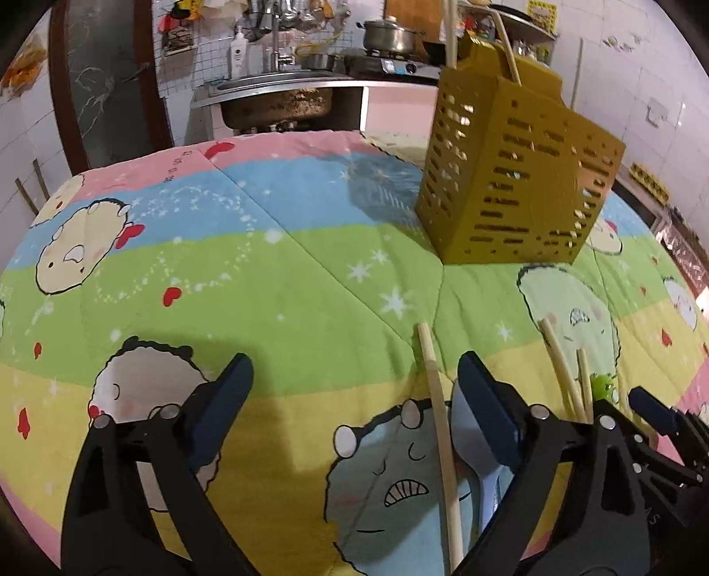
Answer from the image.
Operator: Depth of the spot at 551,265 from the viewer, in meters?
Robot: 0.195 meters.
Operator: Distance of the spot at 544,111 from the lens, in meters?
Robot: 0.105 meters.
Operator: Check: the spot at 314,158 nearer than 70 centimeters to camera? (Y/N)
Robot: Y.
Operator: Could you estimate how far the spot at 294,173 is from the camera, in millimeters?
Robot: 242 millimeters.
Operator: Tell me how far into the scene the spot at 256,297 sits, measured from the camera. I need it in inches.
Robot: 6.0 inches.
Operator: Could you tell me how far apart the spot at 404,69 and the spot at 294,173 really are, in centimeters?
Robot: 104.4 centimeters.
